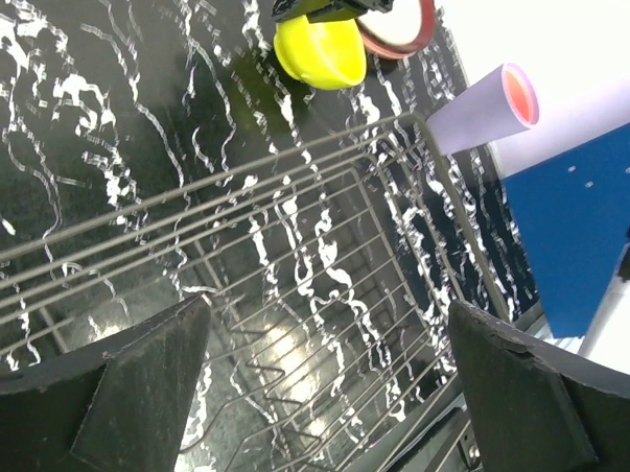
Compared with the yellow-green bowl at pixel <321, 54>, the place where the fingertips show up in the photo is lower.
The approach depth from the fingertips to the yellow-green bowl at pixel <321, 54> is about 297 mm.
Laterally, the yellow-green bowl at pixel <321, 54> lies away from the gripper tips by 13 mm left.
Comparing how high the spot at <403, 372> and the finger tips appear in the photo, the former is lower.
